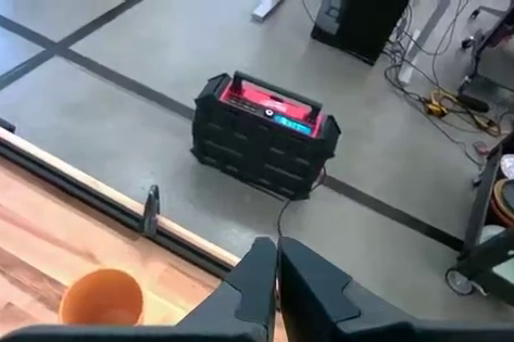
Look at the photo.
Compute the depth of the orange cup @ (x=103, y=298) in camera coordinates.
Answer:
It's roughly 38.3 cm from the lens.
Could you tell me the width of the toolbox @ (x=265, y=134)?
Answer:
Close to 51.4 cm.
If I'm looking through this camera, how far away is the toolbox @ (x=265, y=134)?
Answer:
Maybe 129.9 cm.
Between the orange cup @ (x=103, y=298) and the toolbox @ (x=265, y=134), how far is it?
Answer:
I get 99.6 cm.
